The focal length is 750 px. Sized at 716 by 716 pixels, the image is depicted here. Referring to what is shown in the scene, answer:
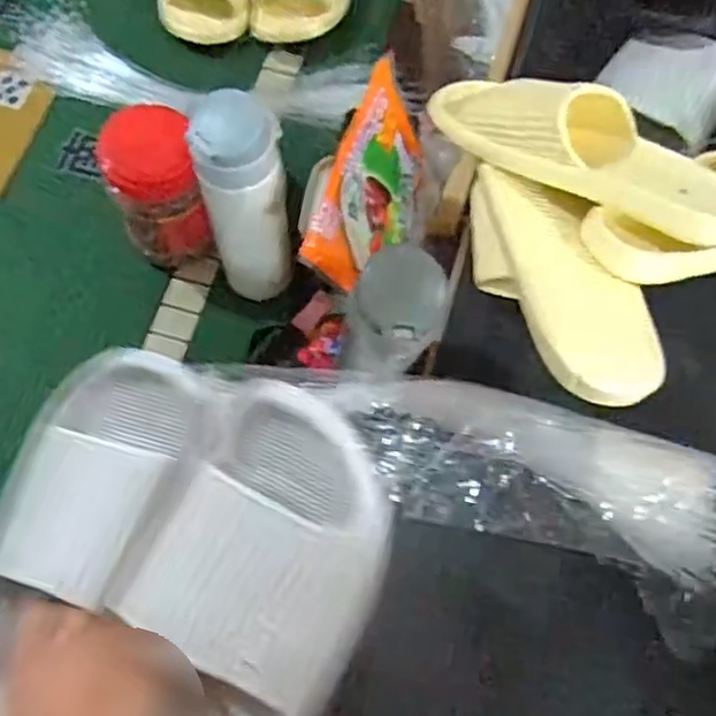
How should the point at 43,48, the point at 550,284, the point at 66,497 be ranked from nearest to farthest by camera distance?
the point at 66,497 < the point at 550,284 < the point at 43,48

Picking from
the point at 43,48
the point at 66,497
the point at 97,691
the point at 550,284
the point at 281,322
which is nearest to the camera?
the point at 97,691

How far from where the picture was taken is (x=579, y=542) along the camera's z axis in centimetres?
53.2

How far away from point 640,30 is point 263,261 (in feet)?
1.331

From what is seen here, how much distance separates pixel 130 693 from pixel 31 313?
0.452 m

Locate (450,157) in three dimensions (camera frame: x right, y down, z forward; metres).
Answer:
(0.092, -0.199, 0.740)

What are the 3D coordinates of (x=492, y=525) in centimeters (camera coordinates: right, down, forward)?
(9.8, 12.2, 54.4)

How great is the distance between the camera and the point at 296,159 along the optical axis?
0.837 metres

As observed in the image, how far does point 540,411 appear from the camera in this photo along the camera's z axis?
551 millimetres

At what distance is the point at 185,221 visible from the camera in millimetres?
694

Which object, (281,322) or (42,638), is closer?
(42,638)

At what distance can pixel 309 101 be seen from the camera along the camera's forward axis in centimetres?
84.6

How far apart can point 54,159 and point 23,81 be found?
10.4cm

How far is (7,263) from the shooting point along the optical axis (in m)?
0.752

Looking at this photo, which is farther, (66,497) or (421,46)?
(421,46)

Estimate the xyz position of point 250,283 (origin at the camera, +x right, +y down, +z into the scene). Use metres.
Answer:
(-0.101, -0.069, 0.697)

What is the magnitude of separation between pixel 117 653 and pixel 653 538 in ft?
1.151

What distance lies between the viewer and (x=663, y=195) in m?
0.559

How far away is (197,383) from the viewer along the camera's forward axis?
447 millimetres

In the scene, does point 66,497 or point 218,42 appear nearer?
point 66,497

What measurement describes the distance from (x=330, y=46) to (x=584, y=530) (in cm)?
62.9

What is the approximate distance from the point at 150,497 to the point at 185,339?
333 mm

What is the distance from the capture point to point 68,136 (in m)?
0.831
